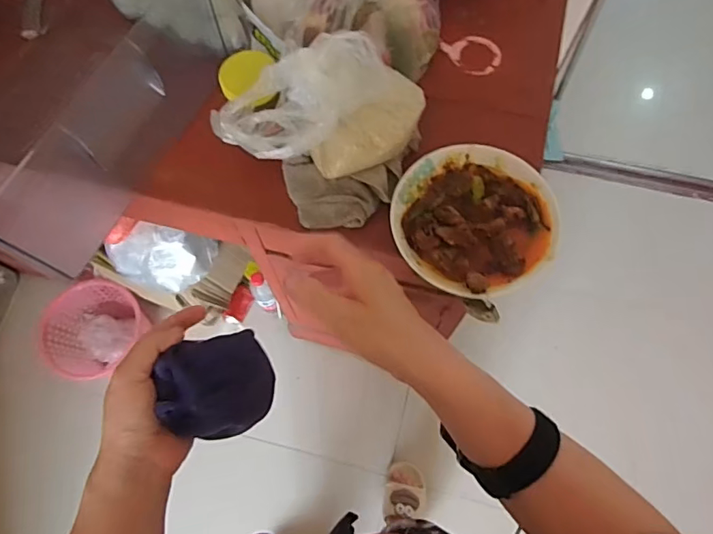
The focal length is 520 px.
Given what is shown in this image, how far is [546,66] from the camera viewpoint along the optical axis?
750 millimetres

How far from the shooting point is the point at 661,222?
1.871 metres

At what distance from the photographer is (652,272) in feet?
6.265

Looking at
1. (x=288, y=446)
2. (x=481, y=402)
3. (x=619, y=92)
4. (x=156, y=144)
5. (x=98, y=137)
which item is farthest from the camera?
(x=619, y=92)

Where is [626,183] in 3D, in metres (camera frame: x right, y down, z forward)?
(0.950, -0.294, 1.819)

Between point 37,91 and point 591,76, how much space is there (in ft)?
6.271

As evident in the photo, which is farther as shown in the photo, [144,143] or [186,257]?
[186,257]

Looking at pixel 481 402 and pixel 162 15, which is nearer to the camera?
pixel 481 402

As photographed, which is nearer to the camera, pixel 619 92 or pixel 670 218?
pixel 670 218

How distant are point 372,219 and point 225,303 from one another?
2.380 feet

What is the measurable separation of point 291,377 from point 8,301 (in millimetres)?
861

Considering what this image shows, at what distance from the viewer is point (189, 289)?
1169 millimetres

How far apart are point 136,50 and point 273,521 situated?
1167mm

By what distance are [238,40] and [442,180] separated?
365mm

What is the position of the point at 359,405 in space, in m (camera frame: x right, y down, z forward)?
(0.008, 0.382, 1.420)

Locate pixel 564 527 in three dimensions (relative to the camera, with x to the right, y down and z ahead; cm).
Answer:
(15.1, 18.9, 37.5)

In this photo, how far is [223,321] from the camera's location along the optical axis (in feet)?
4.674

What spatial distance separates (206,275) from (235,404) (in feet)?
2.721

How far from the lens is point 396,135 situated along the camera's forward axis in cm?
62.7

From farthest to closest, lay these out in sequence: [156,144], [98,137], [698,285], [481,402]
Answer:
[698,285] > [156,144] > [98,137] > [481,402]

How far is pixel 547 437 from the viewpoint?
37.1 centimetres

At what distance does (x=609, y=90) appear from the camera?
2.026m

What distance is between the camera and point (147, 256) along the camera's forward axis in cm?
109.9
